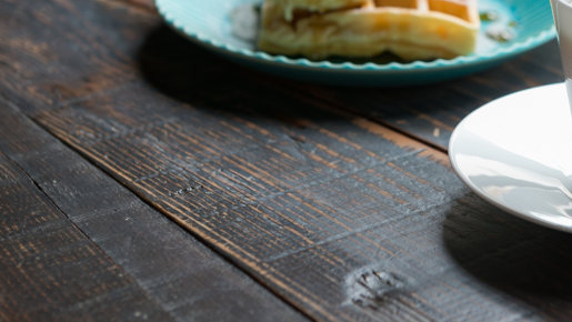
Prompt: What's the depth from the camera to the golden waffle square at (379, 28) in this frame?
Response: 72.6 cm

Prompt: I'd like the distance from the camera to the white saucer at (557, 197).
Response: 59.6 cm

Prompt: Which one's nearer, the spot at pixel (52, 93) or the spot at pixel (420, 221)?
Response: the spot at pixel (420, 221)

